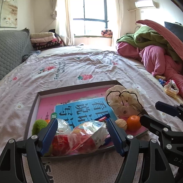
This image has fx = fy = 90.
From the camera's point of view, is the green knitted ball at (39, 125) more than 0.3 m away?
no
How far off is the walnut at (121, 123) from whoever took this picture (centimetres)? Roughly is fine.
17 cm
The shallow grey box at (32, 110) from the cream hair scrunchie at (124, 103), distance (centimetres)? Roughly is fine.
26 cm
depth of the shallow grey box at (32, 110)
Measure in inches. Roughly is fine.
8 in
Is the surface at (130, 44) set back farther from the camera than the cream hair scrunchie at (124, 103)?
yes
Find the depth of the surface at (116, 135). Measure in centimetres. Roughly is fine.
8 cm
